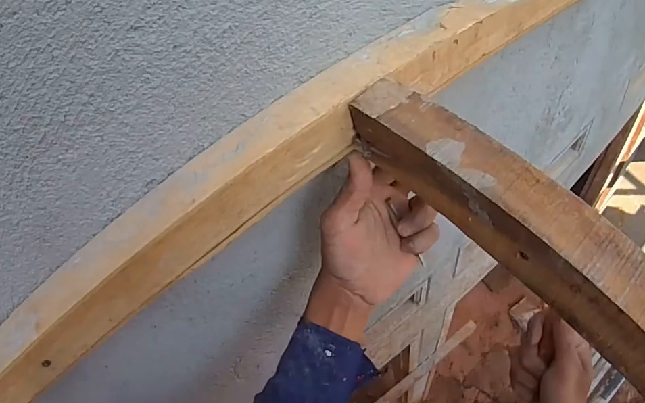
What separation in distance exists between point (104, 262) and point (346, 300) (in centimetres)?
21.1

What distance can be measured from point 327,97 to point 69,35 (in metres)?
0.176

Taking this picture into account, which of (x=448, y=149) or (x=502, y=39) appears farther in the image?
(x=502, y=39)

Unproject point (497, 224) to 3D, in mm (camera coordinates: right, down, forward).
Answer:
(103, 11, 229)

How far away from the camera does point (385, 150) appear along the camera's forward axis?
0.941ft

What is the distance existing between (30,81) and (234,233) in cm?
17.8

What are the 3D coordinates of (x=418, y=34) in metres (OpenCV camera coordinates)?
(0.078, -0.138, 0.316)

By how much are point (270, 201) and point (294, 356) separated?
15.8cm

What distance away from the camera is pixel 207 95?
26.0 centimetres

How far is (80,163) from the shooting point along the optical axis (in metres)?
0.227

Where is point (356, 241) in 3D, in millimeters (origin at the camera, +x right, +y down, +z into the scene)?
(29, 33, 347)

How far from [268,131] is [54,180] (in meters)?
0.145

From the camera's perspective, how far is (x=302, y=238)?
441 mm

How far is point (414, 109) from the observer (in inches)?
10.56

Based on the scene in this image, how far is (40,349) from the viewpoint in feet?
0.755

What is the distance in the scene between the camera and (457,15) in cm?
32.6

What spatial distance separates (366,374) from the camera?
1.319 feet

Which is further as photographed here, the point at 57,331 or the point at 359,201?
the point at 359,201

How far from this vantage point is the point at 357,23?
11.77 inches

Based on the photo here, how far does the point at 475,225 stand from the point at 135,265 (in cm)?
22.0

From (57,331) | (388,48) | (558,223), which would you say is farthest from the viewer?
(388,48)

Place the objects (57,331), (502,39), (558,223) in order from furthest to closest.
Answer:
(502,39) → (57,331) → (558,223)
